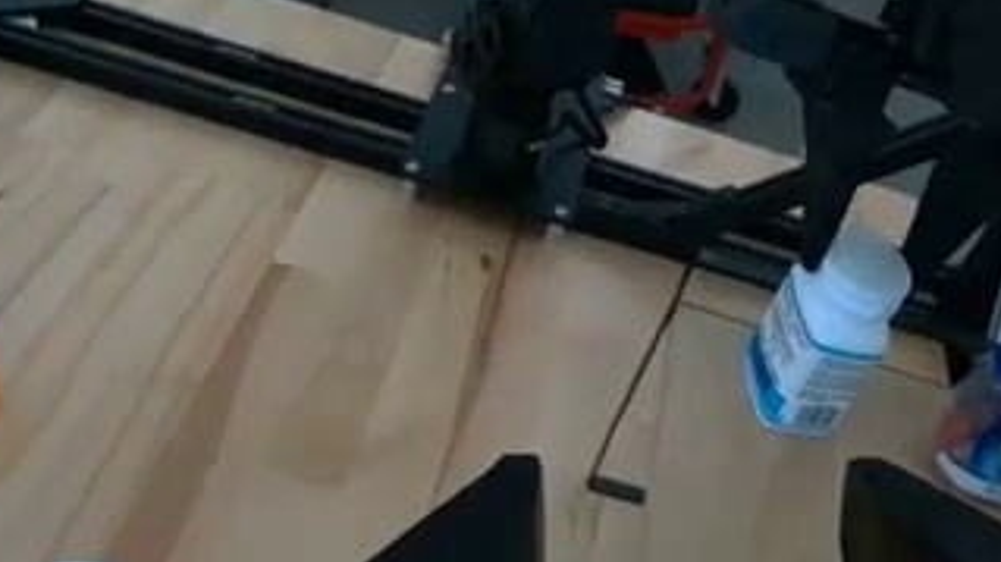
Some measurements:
Q: Quick check: is the small white bottle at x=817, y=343 less than 6.5 cm wide?
A: yes
Q: Does the small white bottle need moving right or left to be centred horizontally in the frame?
A: left
